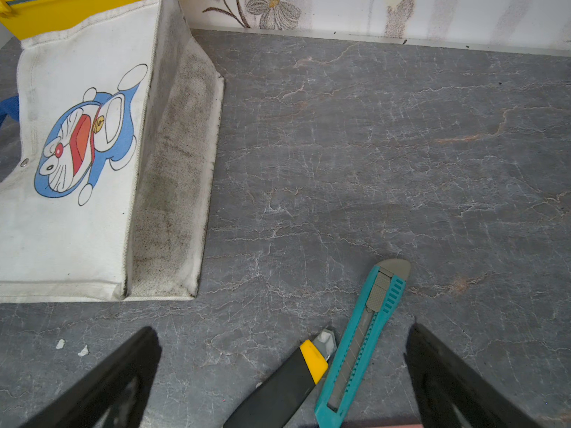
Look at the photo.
Input: If you want to line up with the teal cutter at (384, 287), is it a left or a right move?
Output: right
Input: Quick check: fingertips to the black-and-yellow cutter at (276, 399), along the approach axis, how far in cm?
Output: 6.1
Input: What's the along-axis gap between the gripper tips and the teal cutter at (384, 287) in cm?
Output: 12.1
Input: As seen by the hand camera, should the hand move up or down to line up on the black-and-yellow cutter at (276, 399)?
Output: down
